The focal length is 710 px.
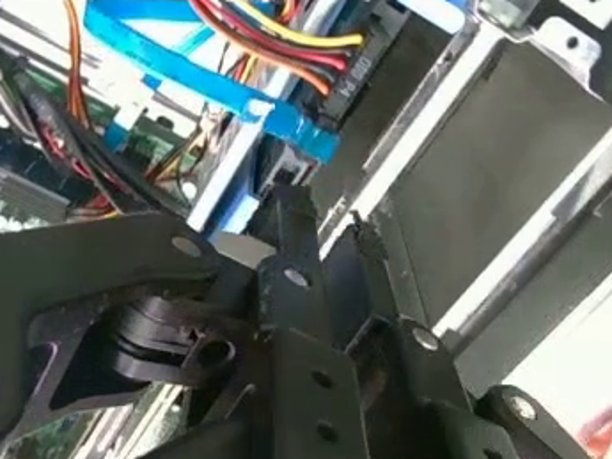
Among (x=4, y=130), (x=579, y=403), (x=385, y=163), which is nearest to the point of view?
(x=385, y=163)

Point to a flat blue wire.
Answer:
(188, 46)

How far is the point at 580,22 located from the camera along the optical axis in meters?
0.18

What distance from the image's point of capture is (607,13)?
0.17m

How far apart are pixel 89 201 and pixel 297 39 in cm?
15.4

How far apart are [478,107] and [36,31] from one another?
204 mm

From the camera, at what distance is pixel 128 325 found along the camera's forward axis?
0.331 ft

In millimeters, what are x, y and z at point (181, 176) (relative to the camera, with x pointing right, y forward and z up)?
(-52, 296, 22)

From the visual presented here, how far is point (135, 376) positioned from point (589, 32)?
14.0 cm

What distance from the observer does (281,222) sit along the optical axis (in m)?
0.14

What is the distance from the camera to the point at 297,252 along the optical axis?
0.13 m

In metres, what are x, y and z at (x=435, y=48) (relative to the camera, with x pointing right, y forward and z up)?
(0.033, 0.188, 0.047)

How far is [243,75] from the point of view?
10.64 inches

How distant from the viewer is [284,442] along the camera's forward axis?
7.5 cm

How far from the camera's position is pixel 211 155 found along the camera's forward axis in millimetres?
252

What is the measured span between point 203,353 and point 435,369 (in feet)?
0.13

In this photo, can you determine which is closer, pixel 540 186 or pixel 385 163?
pixel 385 163

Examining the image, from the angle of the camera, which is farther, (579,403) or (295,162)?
(579,403)
